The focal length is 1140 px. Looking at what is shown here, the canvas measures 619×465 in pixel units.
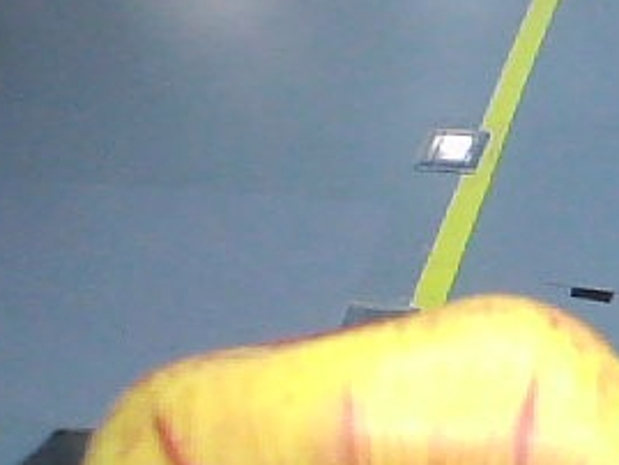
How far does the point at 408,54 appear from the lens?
2267 mm

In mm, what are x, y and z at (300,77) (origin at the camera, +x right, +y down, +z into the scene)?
(-18, -313, 2297)

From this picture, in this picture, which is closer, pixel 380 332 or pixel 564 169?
pixel 380 332

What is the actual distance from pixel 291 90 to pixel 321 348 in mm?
2187

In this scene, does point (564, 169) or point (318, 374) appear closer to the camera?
point (318, 374)

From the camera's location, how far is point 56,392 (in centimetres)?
179.2

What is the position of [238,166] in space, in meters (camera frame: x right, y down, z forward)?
(-0.131, -0.121, 2.115)

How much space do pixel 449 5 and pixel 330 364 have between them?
2.334 m

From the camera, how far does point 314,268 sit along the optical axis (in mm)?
1858

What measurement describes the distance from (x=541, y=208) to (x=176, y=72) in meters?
0.930

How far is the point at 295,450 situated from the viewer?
9.3 centimetres

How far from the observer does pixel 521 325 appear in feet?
0.324

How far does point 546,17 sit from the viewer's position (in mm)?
2247

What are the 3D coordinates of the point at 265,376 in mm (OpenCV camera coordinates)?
(-4, 12, 99)

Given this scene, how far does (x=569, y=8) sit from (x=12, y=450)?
52.62 inches

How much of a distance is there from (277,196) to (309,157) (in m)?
0.113

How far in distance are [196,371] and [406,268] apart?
5.608 feet

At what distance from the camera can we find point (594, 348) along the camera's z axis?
10.0 cm

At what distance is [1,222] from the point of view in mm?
2160

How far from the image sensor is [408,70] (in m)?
2.226

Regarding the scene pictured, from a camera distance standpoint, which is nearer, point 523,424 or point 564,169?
point 523,424
